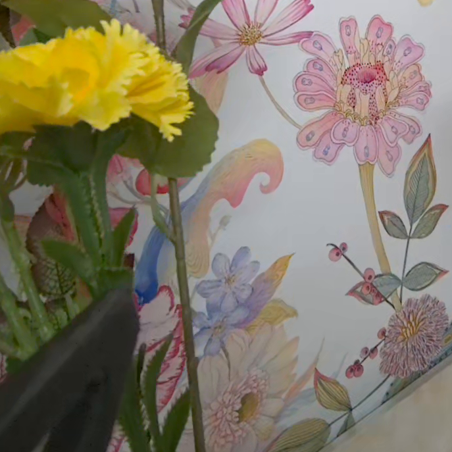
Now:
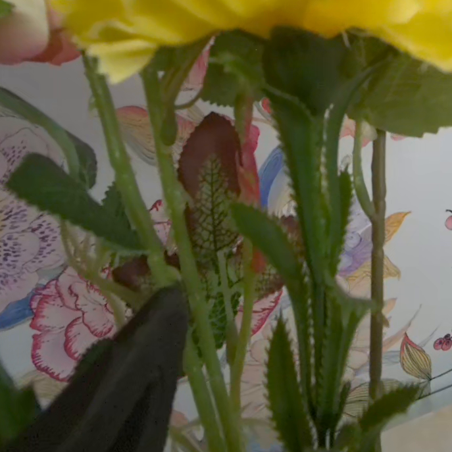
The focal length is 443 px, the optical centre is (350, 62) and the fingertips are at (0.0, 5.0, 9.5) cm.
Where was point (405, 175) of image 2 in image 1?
[281, 221]
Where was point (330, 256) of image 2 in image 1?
[106, 256]
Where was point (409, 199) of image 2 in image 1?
[289, 241]
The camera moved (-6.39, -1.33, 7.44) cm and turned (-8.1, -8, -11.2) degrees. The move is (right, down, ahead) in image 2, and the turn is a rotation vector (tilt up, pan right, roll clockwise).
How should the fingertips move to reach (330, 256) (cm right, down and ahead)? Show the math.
Same point in image 1: (106, 256)
Lens distortion: small
With the camera's turn undone = (106, 256) rotated by (8.1, 8, 11.2) degrees = (166, 136)
Shift in x = 166 − 330 = -164 px
Pixels from centre = 166 − 350 = -184 px
Depth = (focal length × move right − pixels from centre × move ahead) / shift = (443 × (-6.39) − (-184) × 7.44) / (-164) = (-2830.77 − (-1368.96)) / (-164) = -1461.81 / (-164) = 8.9 cm
Right of the camera ≈ -0.4 cm
Down from the camera ≈ 3.7 cm
Offset = (right, down, depth) − fingertips = (-0.4, 3.7, 8.9) − (0.0, 5.0, 9.5) = (-0.4, -1.3, -0.6) cm
Is that point where the fingertips would close? maybe
